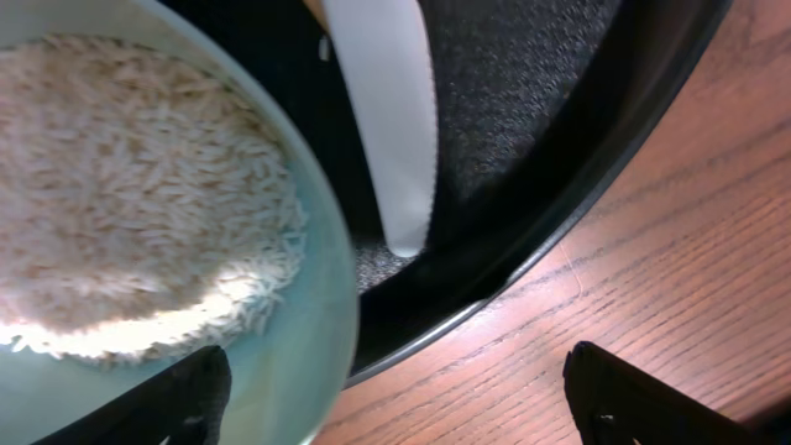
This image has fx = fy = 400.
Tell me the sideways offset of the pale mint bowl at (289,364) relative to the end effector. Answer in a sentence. The lateral shift required before the jaws line up with the pale mint bowl at (289,364) is 29 millimetres to the left.
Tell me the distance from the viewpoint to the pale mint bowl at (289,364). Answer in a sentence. The distance between the lens and the pale mint bowl at (289,364) is 110 millimetres.
